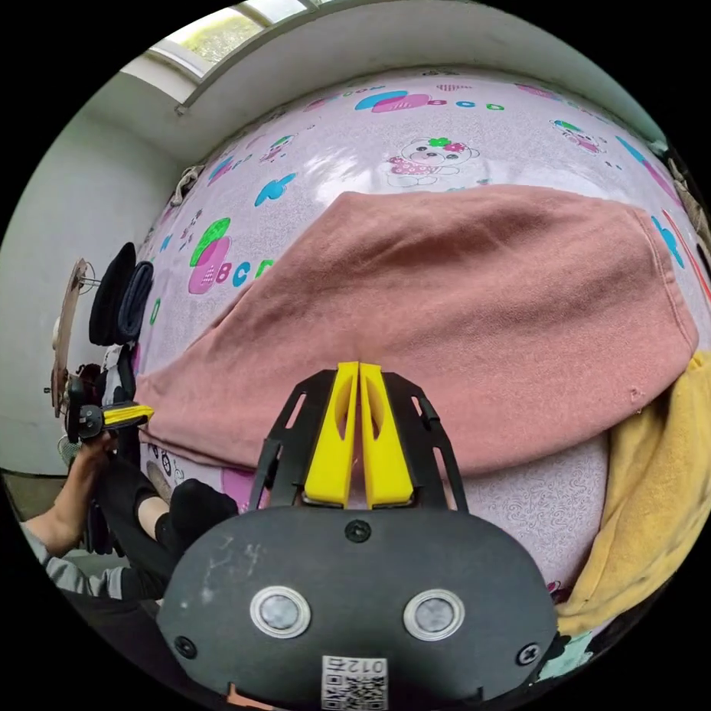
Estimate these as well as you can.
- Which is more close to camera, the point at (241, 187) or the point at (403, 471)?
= point at (403, 471)
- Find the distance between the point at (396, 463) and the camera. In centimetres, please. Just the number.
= 6.7
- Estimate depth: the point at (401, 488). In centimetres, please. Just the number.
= 5.9
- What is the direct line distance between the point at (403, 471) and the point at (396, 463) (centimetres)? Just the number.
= 0.4
